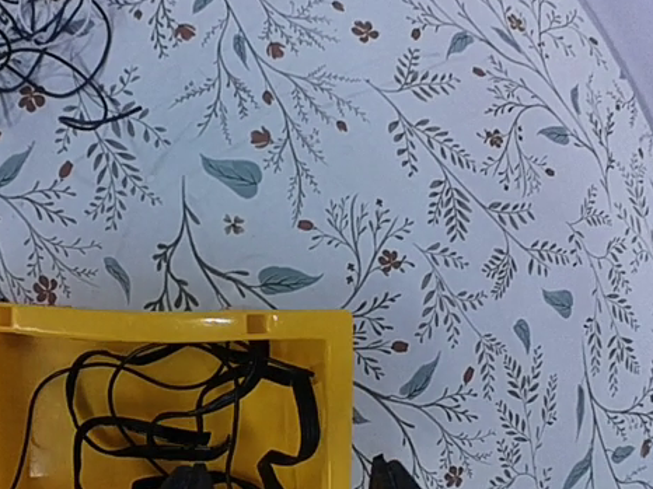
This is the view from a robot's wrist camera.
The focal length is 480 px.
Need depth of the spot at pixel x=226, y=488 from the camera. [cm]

22

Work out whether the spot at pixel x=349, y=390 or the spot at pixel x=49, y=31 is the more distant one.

spot at pixel x=49, y=31

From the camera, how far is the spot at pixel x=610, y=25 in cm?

37

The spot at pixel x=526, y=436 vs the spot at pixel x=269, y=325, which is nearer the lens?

spot at pixel x=269, y=325

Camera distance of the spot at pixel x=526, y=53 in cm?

32

